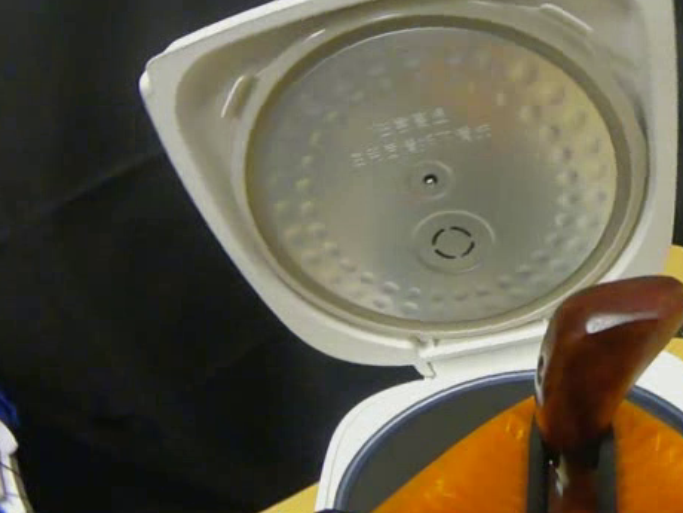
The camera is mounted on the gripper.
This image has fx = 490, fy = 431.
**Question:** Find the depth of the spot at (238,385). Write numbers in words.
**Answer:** Thirty-eight inches.

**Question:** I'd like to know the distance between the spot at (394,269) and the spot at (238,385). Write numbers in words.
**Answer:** Thirty-two inches.

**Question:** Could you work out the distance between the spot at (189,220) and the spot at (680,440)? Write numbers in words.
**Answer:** Thirty-four inches.

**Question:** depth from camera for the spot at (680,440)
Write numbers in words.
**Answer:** Four inches.

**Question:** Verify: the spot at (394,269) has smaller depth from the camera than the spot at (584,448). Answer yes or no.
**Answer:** No.

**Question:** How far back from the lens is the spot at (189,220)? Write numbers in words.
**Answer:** Thirty-four inches.

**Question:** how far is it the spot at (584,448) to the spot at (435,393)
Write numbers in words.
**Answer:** Seven inches.

